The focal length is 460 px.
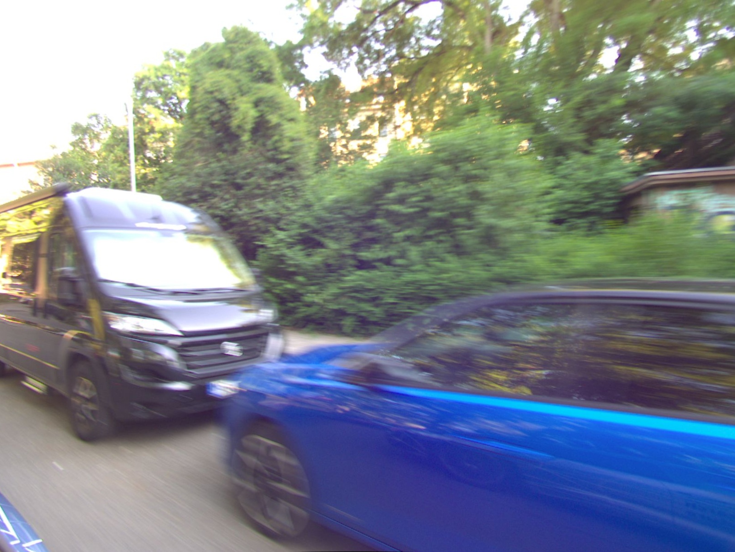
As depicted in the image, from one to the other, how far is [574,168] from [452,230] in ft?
19.4

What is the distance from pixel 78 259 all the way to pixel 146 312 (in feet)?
4.50

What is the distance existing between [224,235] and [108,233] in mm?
1347

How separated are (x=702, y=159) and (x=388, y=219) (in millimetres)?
13504

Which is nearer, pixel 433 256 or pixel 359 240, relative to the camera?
pixel 433 256

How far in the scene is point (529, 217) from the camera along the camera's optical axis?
7.73 metres

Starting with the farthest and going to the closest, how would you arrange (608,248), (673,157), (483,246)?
(673,157), (483,246), (608,248)

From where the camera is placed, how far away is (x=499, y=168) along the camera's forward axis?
9000 millimetres

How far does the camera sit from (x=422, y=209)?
9.38m

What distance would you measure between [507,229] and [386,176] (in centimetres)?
263

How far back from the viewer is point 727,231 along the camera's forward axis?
919cm

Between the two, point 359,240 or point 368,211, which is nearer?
point 368,211

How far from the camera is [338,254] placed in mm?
9821

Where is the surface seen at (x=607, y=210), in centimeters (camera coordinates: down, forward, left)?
(-160, 1169, -606)

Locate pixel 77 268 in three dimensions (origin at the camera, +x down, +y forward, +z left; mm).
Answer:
(-73, 4341, 2781)

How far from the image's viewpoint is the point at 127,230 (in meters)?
4.90

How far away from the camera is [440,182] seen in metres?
10.3

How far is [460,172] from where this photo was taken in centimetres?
951

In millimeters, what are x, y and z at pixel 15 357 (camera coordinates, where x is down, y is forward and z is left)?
(1012, 5813, 4523)

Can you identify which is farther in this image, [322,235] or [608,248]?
[322,235]

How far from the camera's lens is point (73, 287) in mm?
4298

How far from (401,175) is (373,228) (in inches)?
61.8

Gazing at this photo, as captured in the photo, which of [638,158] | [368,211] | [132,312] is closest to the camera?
[132,312]
